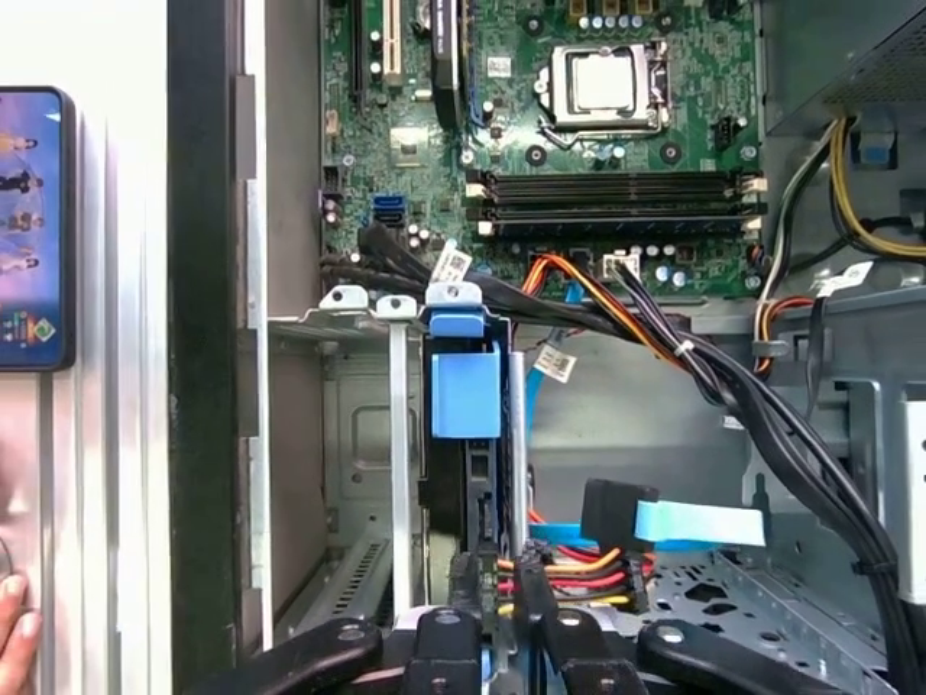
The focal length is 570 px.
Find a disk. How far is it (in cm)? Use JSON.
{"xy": [463, 381], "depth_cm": 17.7}
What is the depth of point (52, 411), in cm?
34.1
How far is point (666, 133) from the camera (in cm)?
31.7
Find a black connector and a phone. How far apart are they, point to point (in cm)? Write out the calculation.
Black connector: pixel (621, 511), depth ≈ 12.4 cm
Phone: pixel (28, 232), depth ≈ 32.9 cm
Gap across the image ≈ 30.6 cm
Depth gap = 32.9 - 12.4 = 20.5 cm
Distance = √(gap across the image² + depth gap²) = √(30.6² + 20.5²) = 36.8 cm
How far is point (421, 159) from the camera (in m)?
0.32
